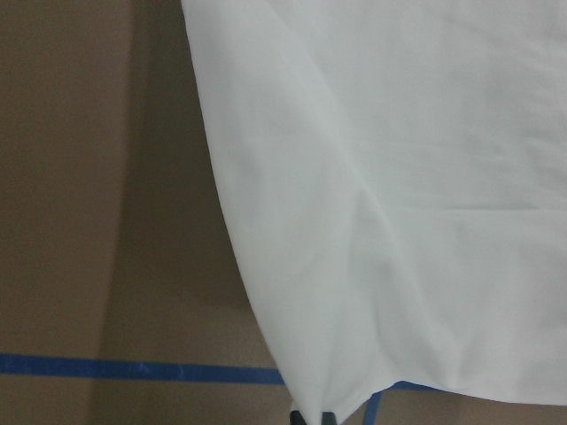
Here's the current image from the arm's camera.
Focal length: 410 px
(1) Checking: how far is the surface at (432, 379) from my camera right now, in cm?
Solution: 29.3 cm
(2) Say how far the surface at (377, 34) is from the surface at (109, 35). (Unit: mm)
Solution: 162 mm
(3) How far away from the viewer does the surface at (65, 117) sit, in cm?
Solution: 22.2 cm
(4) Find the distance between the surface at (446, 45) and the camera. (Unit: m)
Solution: 0.284 m
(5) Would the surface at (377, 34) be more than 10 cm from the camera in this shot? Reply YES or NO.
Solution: YES
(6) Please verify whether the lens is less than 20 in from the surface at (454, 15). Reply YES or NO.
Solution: YES
